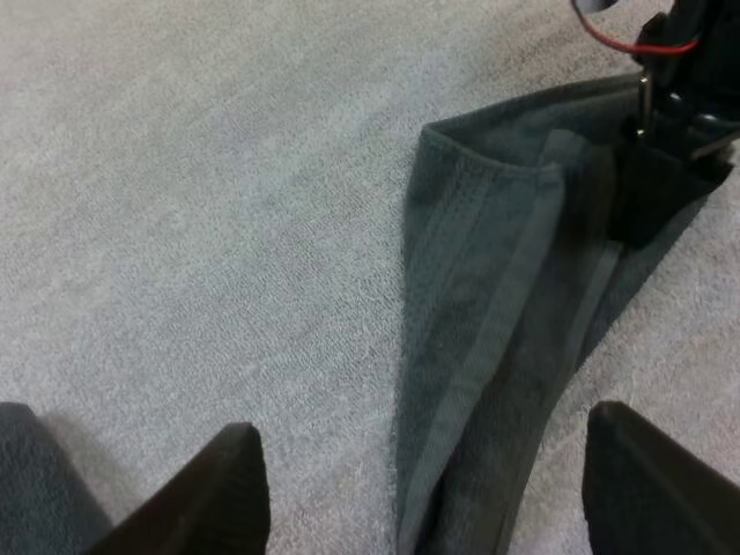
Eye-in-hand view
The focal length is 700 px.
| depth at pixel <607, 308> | 38.4 cm. |
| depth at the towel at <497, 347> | 36.3 cm. |
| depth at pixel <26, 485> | 33.5 cm. |
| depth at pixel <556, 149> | 39.7 cm. |
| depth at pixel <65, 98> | 46.7 cm. |
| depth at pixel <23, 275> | 41.2 cm. |
